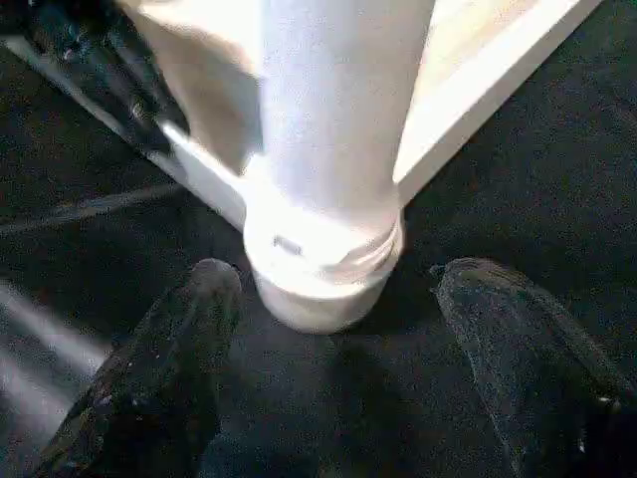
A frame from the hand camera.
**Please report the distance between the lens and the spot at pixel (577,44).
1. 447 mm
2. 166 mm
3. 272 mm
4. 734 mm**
3. 272 mm

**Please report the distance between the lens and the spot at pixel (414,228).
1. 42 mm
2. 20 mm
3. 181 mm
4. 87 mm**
3. 181 mm

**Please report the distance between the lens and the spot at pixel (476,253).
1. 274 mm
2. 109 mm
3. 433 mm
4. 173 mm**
4. 173 mm

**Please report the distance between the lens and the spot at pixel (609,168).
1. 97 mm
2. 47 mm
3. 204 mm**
3. 204 mm

